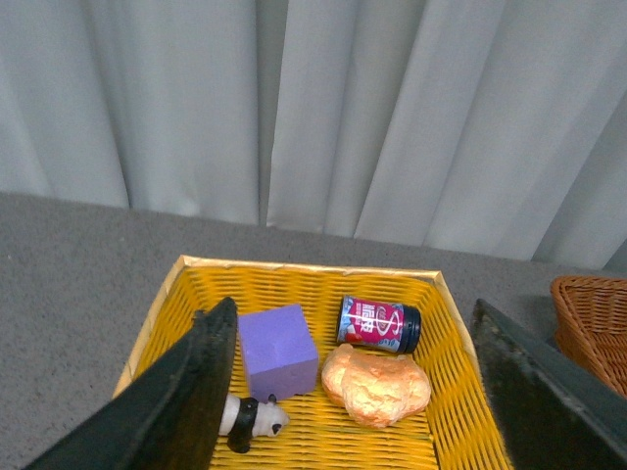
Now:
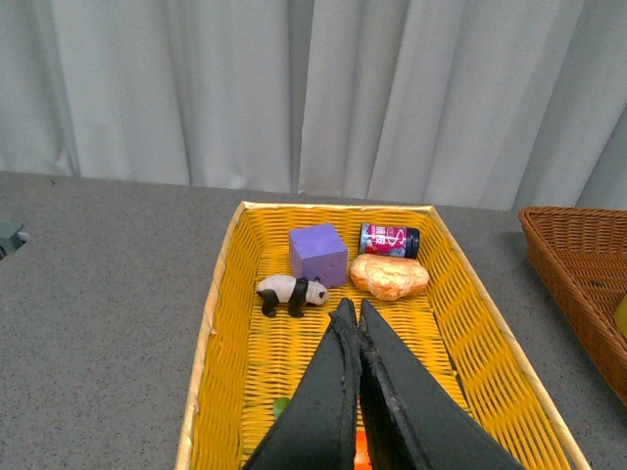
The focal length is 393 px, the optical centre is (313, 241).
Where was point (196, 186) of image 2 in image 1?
[137, 209]
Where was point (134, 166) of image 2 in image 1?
[54, 181]
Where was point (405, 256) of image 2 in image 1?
[399, 349]
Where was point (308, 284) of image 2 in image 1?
[256, 412]
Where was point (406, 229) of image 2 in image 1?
[402, 310]
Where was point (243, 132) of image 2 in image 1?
[195, 148]
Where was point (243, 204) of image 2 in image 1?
[182, 259]
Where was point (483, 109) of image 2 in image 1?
[514, 139]
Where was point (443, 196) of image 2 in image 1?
[450, 239]
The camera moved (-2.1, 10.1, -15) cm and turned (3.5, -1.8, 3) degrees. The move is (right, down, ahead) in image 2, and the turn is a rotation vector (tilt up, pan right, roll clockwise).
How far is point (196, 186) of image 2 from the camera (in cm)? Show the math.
Same point in image 1: (137, 209)
Lens distortion: small
With the camera's turn undone = (137, 209) rotated by (-3.5, 1.8, -3) degrees = (151, 242)
Disparity in y = 242 - 186 = 56 px
Pixels from centre = 242 - 241 = 1 px
Depth = (focal length * move down - pixels from centre * move ahead) / disparity = (393 * 10.1 - 1 * (-15)) / 56 = (3969.3 - (-15)) / 56 = 3984.3 / 56 = 71.1 cm
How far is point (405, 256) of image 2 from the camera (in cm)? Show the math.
Same point in image 1: (399, 349)
Lens distortion: small
With the camera's turn undone = (399, 349) rotated by (-3.5, 1.8, -3) degrees = (420, 371)
Disparity in y = 371 - 256 = 115 px
Pixels from centre = 371 - 241 = 130 px
Depth = (focal length * move down - pixels from centre * move ahead) / disparity = (393 * 10.1 - 130 * (-15)) / 115 = (3969.3 - (-1950)) / 115 = 5919.3 / 115 = 51.5 cm
